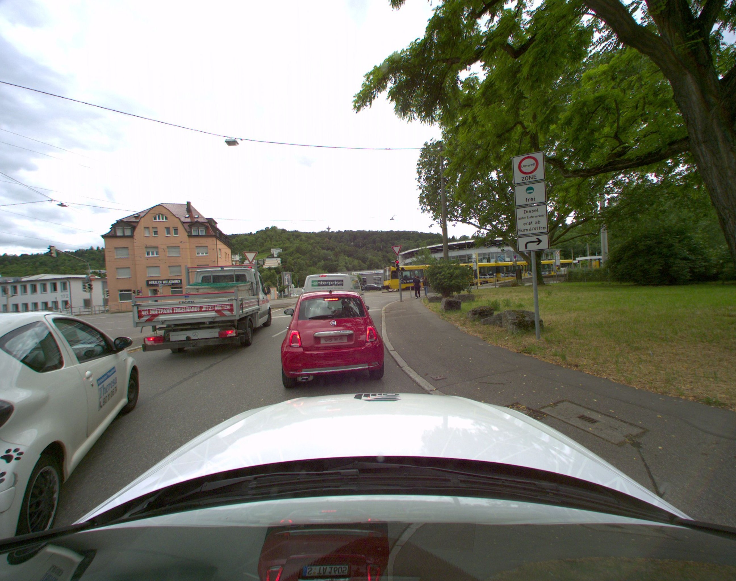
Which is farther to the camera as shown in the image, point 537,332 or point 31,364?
point 537,332

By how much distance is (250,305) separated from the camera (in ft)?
25.4

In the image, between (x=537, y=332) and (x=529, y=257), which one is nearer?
(x=537, y=332)

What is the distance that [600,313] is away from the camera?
26.5 feet

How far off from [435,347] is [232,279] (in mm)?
6682

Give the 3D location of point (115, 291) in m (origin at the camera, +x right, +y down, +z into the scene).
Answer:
(-40.24, 0.41, 43.03)

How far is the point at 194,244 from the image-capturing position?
152ft

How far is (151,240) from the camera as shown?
44295 mm

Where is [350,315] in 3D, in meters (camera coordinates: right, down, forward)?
(-0.35, 0.41, 4.30)

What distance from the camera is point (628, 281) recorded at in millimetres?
21525

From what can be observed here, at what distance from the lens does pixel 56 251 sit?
76.6 feet

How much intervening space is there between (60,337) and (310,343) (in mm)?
2498

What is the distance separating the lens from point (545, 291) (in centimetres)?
1787

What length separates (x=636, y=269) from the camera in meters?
19.3

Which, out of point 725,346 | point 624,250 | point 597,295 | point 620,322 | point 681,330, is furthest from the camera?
point 624,250

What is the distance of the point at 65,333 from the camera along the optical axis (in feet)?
7.68

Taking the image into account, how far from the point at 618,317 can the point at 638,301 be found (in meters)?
3.72

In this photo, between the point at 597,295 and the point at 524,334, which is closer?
the point at 524,334

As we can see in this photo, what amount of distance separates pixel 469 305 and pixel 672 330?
297 inches

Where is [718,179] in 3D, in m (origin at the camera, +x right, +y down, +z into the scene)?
(5.13, -1.61, 4.09)

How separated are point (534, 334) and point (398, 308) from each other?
842 cm

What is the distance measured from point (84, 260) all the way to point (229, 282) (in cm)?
2879

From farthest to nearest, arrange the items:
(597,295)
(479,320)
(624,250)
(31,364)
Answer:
(624,250), (597,295), (479,320), (31,364)
